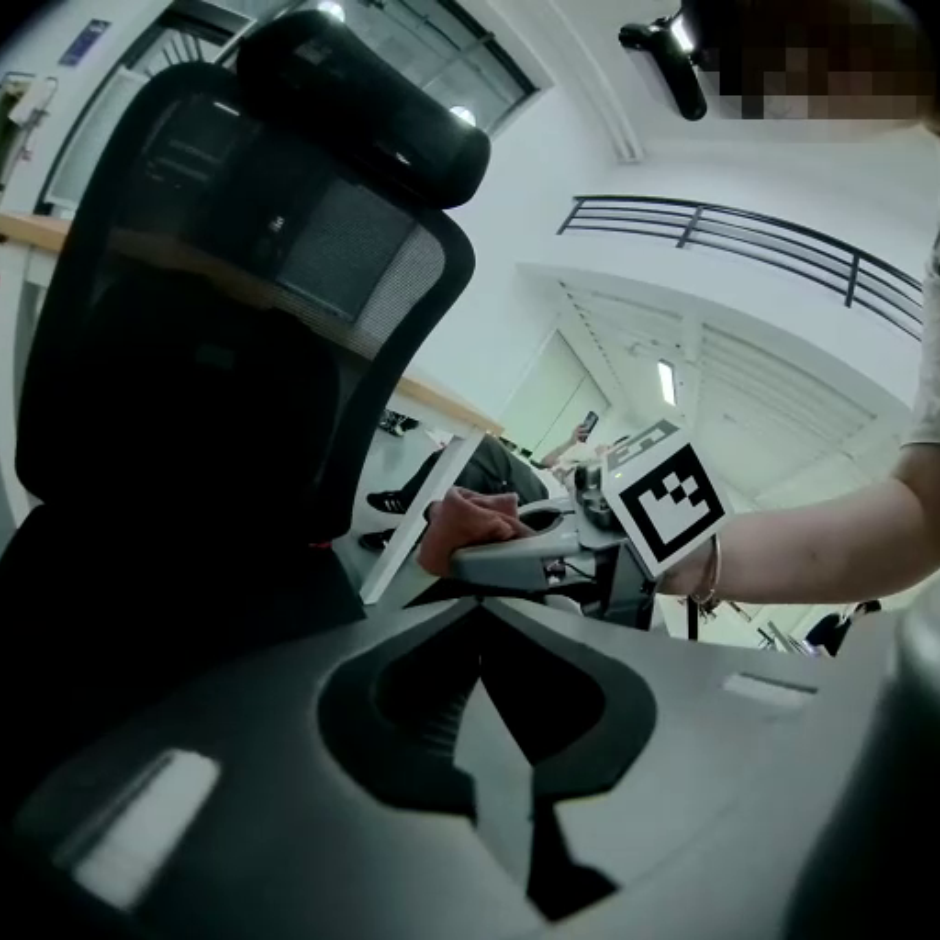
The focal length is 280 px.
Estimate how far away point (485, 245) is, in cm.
246.0
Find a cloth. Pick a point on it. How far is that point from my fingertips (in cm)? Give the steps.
Where the fingertips would meet: pixel (497, 594), depth ≈ 11.0 cm
Cloth: pixel (470, 524), depth ≈ 20.2 cm
Forward = object depth - fingertip depth = 20.2 - 11.0 = 9.2 cm
Right of the fingertips ≈ -1.3 cm
Down from the fingertips ≈ -1.1 cm
Total distance = √(forward² + right² + down²) = √(9.2² + (-1.3)² + (-1.1)²) = 9.4 cm
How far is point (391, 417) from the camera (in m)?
2.557
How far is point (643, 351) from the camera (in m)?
3.335
